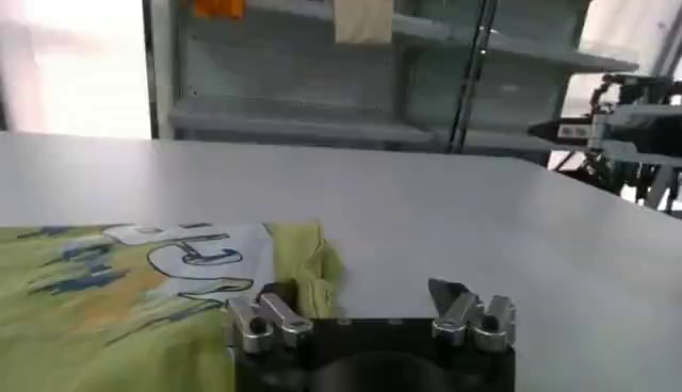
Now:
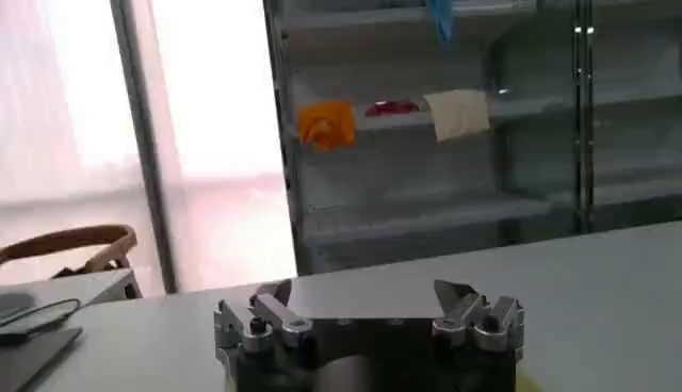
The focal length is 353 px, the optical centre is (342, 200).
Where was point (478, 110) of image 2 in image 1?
[384, 17]
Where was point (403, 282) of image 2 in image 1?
[230, 158]
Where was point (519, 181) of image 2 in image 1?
[413, 114]
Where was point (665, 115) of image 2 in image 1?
[546, 80]
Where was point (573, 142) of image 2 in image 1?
[462, 81]
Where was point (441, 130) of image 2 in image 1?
[341, 29]
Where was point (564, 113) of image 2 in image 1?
[461, 49]
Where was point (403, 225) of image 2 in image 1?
[282, 124]
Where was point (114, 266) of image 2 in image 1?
out of view
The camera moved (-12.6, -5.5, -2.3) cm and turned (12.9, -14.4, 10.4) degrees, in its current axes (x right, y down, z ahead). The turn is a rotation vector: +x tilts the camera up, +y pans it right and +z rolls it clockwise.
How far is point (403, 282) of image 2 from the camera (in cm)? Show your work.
In image 1: (230, 158)
Lens distortion: small
Without the rotation = (230, 158) rotated by (-12.9, 14.4, -10.4) degrees = (324, 250)
Shift in x = 324 - 403 = -79 px
Pixels from centre = 324 - 342 = -18 px
Depth = (focal length * move right - pixels from centre * move ahead) / shift = (353 * (-12.6) - (-18) * (-2.3)) / (-79) = (-4447.8 - 41.4) / (-79) = -4489.2 / (-79) = 56.8 cm
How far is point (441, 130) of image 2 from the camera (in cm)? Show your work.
In image 1: (341, 29)
Lens distortion: small
Without the rotation = (341, 29) rotated by (-12.9, 14.4, -10.4) degrees = (405, 111)
Shift in x = 405 - 441 = -36 px
Pixels from centre = 405 - 342 = 63 px
Depth = (focal length * move right - pixels from centre * move ahead) / shift = (353 * (-12.6) - 63 * (-2.3)) / (-36) = (-4447.8 - (-144.9)) / (-36) = -4302.9 / (-36) = 119.5 cm
